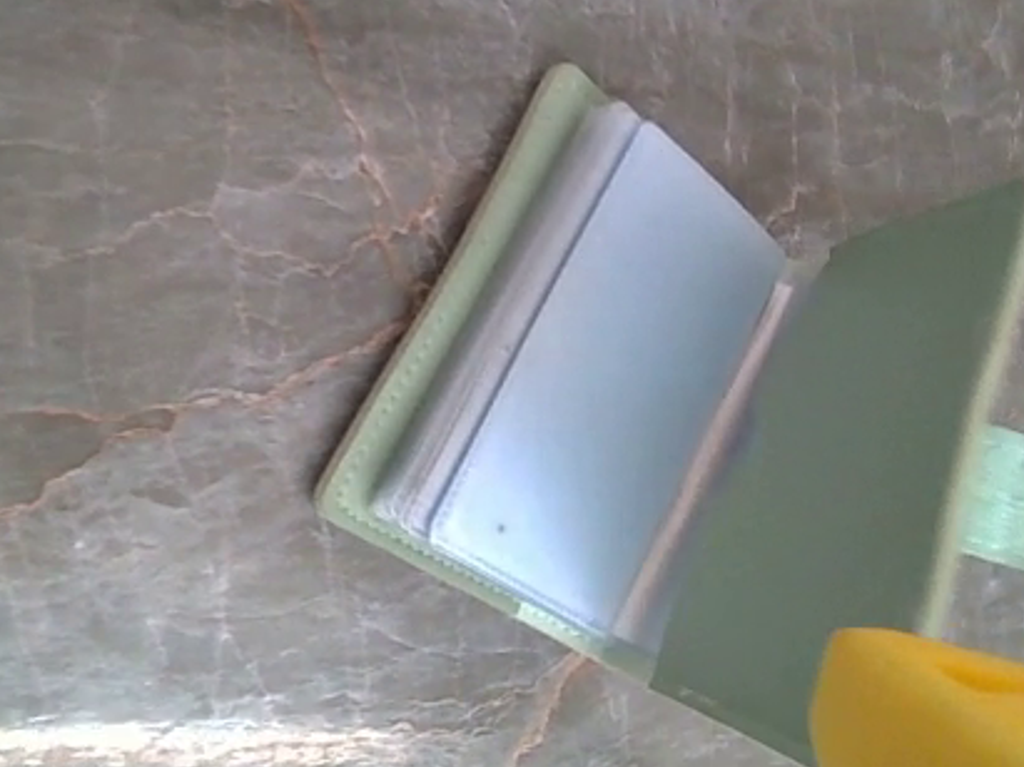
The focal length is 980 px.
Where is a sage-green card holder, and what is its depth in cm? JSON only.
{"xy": [663, 439], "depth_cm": 21.3}
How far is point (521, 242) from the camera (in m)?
0.202
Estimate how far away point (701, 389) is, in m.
0.216
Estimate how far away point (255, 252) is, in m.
0.181
